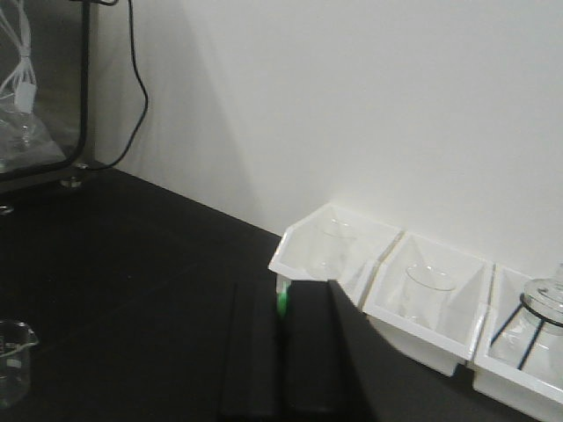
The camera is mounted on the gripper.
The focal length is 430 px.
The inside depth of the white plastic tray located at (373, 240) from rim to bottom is 10 cm.
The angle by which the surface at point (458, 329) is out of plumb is 14 deg.
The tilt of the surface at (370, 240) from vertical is 25 deg.
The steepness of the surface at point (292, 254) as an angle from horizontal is 83 deg.
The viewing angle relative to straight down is 68 deg.
